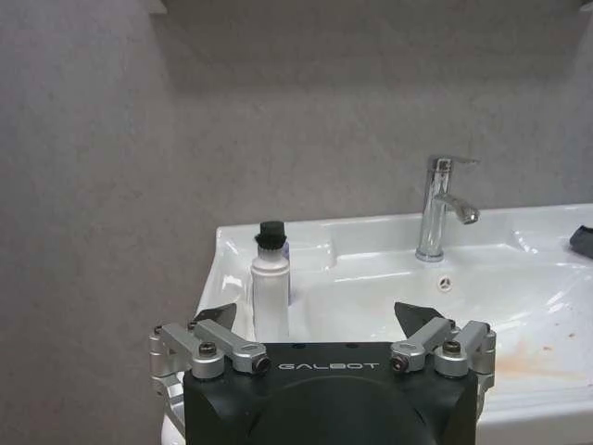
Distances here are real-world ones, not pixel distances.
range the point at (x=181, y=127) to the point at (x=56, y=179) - 24 centimeters
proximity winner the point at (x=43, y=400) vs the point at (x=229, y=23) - The point at (x=229, y=23)
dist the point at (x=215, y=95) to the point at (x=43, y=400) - 72 centimeters
